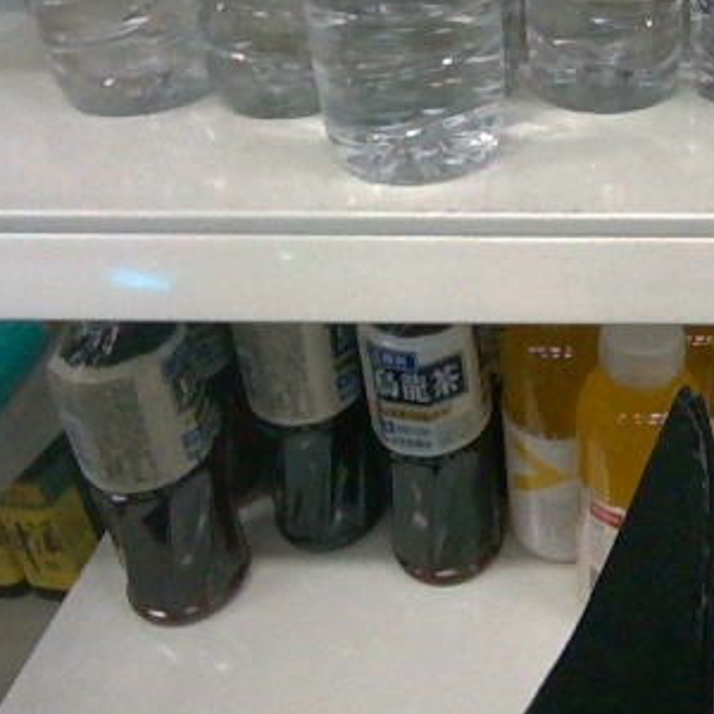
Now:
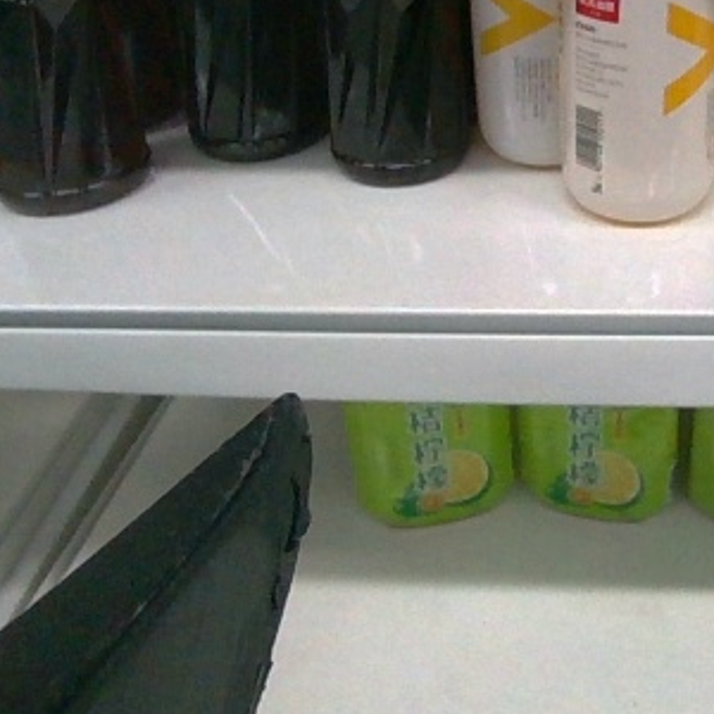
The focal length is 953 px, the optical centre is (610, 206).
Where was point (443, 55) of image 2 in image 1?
[484, 495]
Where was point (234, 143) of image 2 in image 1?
[317, 540]
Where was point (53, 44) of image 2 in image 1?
[185, 517]
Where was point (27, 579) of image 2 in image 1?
out of view
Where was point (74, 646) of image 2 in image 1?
on the gripper
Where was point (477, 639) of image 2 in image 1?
out of view
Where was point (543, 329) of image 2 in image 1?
out of view
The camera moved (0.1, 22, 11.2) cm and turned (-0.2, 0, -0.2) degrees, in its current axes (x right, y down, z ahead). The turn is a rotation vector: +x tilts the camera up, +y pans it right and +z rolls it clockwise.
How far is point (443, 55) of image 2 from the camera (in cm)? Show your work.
Match in image 1: (484, 495)
Lens distortion: small
Corrected for the turn = (484, 495) rotated by (0.2, 0, 0.2) degrees = (483, 491)
Shift in y = 491 − 55 = 436 px
Pixels from centre = 491 − 206 = 285 px
Depth = (focal length × move down − pixels from centre × move ahead) ÷ shift = (953 × 22 − 285 × 11.2) ÷ 436 = (20966 − 3192) ÷ 436 = 17774 ÷ 436 = 40.8 cm
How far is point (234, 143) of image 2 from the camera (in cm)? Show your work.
Match in image 1: (317, 540)
Lens distortion: small
Corrected for the turn = (317, 540) rotated by (0.2, 0, 0.2) degrees = (316, 535)
Shift in y = 535 − 143 = 392 px
Pixels from centre = 535 − 206 = 329 px
Depth = (focal length × move down − pixels from centre × move ahead) ÷ shift = (953 × 22 − 329 × 11.2) ÷ 392 = (20966 − 3684.8) ÷ 392 = 17281.2 ÷ 392 = 44.1 cm
